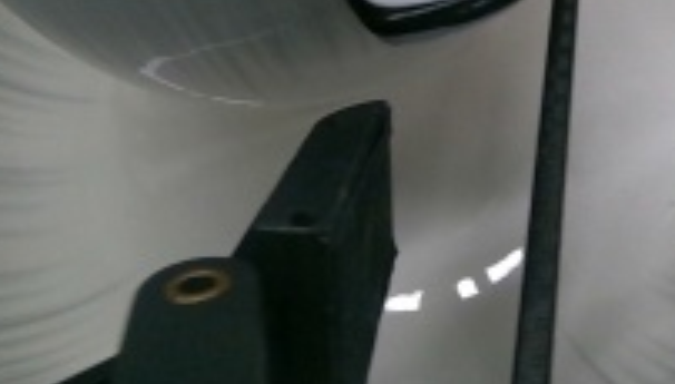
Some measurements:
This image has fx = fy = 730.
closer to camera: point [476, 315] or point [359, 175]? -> Looks like point [359, 175].
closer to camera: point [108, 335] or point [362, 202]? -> Looks like point [362, 202].
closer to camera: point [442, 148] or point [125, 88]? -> Looks like point [442, 148].
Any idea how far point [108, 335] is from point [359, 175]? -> That's roughly 8.2 centimetres.
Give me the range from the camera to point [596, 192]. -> Point [596, 192] sits about 13.9 centimetres away.
